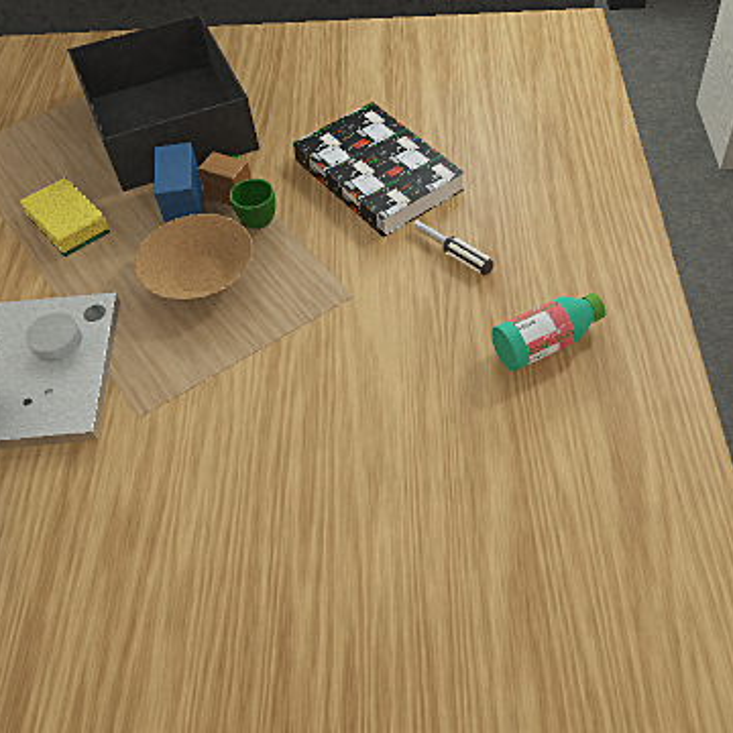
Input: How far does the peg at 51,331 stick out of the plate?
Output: ~17 millimeters
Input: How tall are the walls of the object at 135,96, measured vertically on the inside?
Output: ~78 millimeters
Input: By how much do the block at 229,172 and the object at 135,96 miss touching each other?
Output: ~40 millimeters
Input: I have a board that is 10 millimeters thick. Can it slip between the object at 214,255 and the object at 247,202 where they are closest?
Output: Yes
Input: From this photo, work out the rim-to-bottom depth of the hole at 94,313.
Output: ~14 millimeters
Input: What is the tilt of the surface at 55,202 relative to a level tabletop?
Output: ~0 degrees
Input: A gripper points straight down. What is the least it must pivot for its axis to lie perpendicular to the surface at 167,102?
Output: ~0 degrees
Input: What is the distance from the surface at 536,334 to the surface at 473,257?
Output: ~151 millimeters
